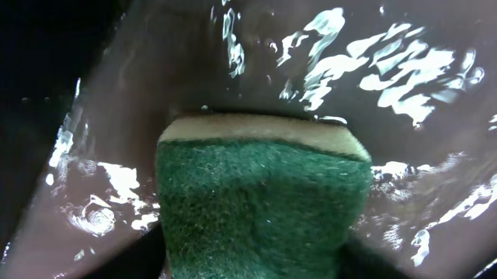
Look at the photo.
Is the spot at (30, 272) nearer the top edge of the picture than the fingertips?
no
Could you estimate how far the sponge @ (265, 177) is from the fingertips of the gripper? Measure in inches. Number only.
1.4
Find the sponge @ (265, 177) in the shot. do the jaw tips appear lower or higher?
lower
